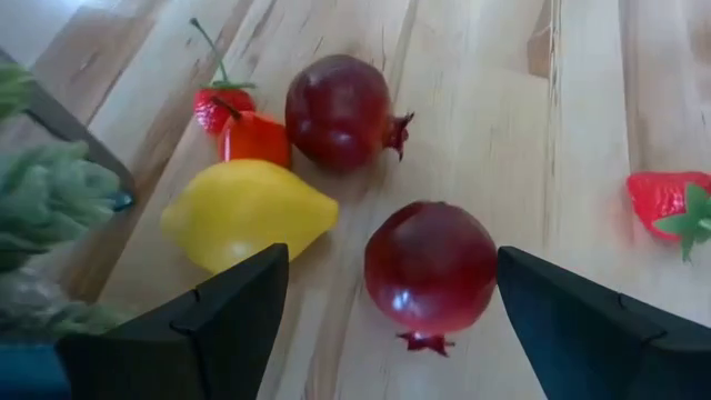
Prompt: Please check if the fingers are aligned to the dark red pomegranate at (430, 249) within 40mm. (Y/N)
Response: Y

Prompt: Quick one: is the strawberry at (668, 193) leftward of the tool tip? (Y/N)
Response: N

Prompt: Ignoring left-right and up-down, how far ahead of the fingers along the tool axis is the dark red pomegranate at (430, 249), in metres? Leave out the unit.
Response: 0.014

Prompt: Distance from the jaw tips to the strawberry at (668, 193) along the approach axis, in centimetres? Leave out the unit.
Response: 5.8

